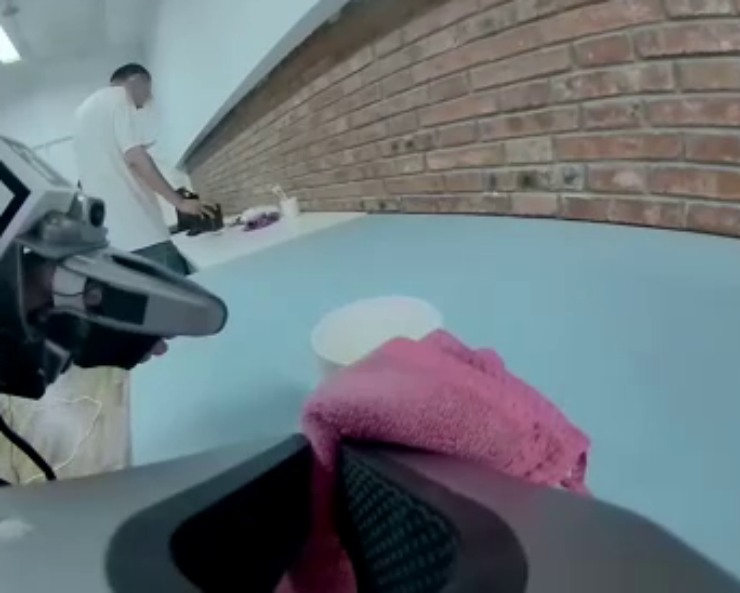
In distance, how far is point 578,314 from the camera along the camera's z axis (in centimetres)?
33.0

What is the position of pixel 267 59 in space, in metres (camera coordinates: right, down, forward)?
(-0.371, -0.899, 1.025)

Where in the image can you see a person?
(130,139)

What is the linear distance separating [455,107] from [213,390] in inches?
30.32

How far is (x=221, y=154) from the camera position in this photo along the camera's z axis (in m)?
2.11

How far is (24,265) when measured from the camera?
0.12 m

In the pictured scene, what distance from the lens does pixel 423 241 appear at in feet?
2.20

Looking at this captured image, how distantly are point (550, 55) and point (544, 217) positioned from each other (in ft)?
1.07

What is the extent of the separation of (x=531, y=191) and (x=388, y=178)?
1.467 ft

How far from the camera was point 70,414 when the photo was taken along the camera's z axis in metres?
1.42

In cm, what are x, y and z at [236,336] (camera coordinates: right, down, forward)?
(-17.4, 5.4, 40.8)

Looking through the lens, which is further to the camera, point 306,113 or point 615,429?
point 306,113

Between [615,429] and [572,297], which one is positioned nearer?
[615,429]

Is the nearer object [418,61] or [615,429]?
[615,429]

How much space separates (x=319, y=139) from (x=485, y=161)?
707mm

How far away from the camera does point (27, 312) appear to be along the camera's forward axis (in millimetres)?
126

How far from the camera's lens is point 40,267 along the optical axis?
0.417 feet

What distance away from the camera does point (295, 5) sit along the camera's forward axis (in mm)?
757
